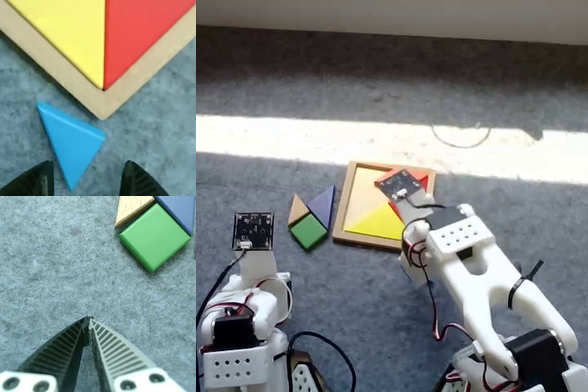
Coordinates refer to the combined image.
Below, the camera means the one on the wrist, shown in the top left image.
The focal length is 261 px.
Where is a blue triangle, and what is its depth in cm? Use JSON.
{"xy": [73, 140], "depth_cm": 11.9}
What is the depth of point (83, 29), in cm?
9.8
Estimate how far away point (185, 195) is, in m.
0.14
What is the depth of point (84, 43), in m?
0.10
